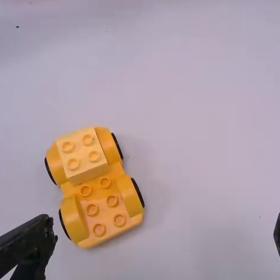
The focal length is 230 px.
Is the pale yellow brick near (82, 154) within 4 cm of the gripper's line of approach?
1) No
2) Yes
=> 1
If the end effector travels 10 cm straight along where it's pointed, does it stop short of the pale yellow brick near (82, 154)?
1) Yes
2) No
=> 2
